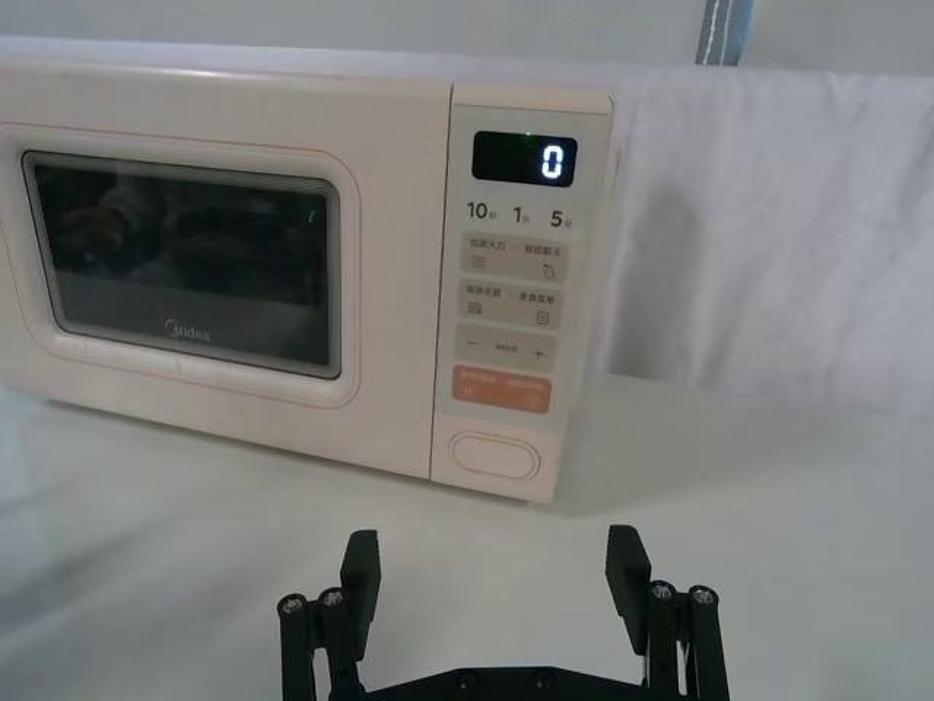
(1) Need the farther of the button at x=501, y=456 and the display at x=533, y=159 from the camera.
Solution: The button.
(2) how big is the display at x=533, y=159 lengthwise
Solution: 5.2 centimetres.
(3) I need the width of the display at x=533, y=159.
Solution: 2.4 centimetres.
(4) Let me check the distance from the button at x=501, y=456 to the display at x=533, y=159.
Solution: 17.5 centimetres.
